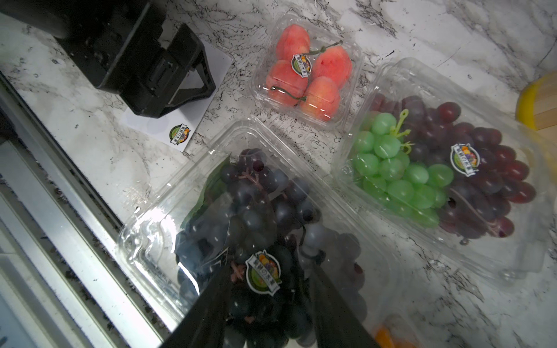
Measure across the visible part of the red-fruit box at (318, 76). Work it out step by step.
Physical size ≈ 12.4 cm
Edges: (263, 53), (353, 91)
Apparent size = √((353 − 263)² + (91 − 53)²) = 98 px
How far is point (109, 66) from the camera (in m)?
0.128
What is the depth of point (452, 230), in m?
0.163
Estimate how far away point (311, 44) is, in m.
0.261
